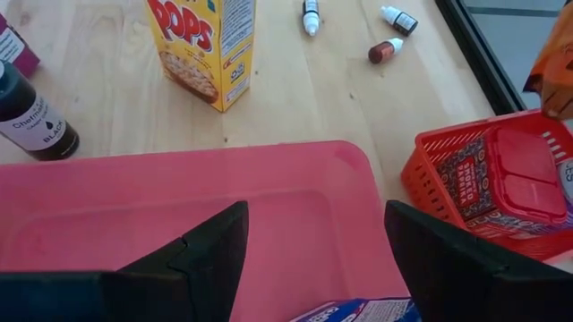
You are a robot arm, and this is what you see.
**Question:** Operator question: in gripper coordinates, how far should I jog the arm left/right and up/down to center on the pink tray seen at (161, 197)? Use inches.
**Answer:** left 4.3 inches; down 1.9 inches

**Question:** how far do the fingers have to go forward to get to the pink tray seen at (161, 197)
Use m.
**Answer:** 0.105 metres

